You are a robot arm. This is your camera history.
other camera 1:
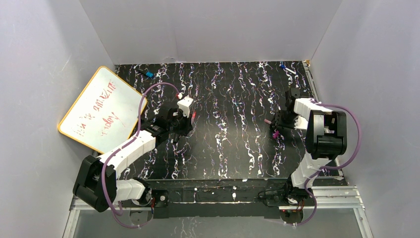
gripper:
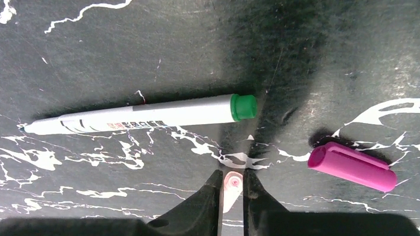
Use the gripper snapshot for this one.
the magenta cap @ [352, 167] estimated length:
0.04 m.
